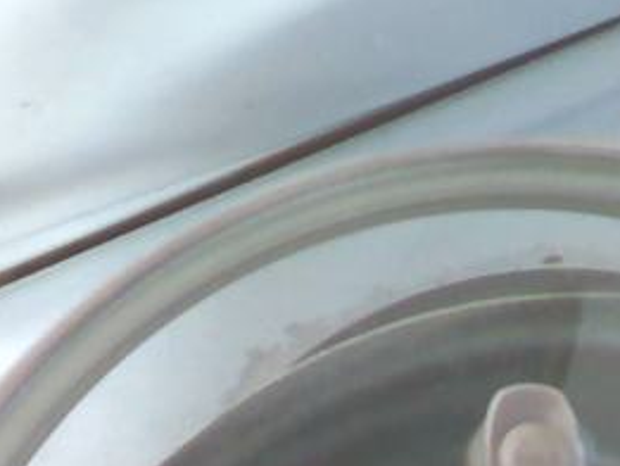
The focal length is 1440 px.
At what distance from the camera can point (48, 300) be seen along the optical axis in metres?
0.297

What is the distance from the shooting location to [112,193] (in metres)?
0.285

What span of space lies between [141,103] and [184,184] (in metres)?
0.037

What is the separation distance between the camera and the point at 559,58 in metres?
0.311

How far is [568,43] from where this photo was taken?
31.1 cm

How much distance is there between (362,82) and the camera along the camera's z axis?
28.6 centimetres

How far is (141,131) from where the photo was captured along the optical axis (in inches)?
10.55

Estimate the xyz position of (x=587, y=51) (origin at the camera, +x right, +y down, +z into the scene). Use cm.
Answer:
(6.0, -3.9, 31.1)

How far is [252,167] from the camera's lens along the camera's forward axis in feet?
0.983

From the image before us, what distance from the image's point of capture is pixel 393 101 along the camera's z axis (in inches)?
11.75

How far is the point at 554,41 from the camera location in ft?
1.020

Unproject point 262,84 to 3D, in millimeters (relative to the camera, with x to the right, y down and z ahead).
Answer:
(-9, -28, 270)

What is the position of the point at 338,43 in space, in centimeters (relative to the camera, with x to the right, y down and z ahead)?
(0.5, -3.6, 26.9)
